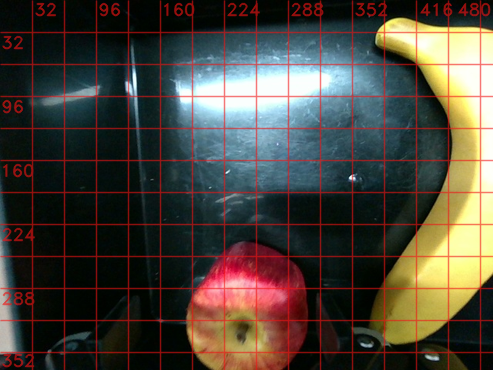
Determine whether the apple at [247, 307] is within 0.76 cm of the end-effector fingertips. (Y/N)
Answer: N
